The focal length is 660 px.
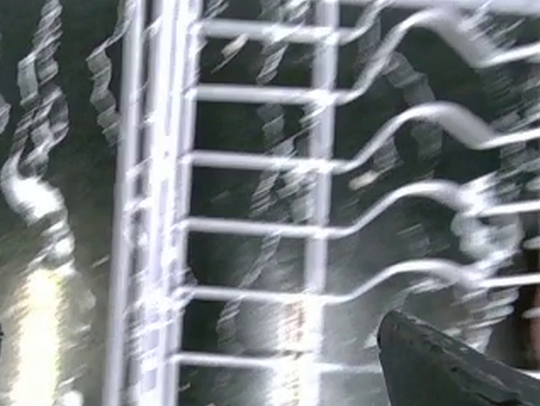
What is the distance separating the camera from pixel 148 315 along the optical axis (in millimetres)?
304

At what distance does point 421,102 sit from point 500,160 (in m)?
0.047

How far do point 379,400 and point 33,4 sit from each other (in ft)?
0.824

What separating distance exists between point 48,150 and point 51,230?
0.125 ft

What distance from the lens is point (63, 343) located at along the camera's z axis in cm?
29.8

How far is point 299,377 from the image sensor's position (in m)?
0.309

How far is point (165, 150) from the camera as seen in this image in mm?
314

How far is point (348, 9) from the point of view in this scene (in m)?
0.333

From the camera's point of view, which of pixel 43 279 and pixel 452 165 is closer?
pixel 43 279

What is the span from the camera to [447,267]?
1.064ft

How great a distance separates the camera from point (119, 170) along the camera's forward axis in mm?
310

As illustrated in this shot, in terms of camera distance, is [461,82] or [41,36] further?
[461,82]

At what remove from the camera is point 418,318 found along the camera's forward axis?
12.58 inches

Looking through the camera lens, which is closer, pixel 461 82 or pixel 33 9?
pixel 33 9

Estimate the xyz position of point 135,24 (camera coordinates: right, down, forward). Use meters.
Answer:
(-0.066, -0.086, 0.319)

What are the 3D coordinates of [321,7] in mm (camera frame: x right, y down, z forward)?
(24, -94, 332)

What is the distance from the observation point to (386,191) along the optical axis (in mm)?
325

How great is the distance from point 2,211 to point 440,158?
0.691 ft

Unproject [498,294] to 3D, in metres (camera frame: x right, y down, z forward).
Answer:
(0.108, 0.044, 0.325)

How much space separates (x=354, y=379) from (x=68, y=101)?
189 mm

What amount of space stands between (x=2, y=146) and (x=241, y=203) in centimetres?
11.7
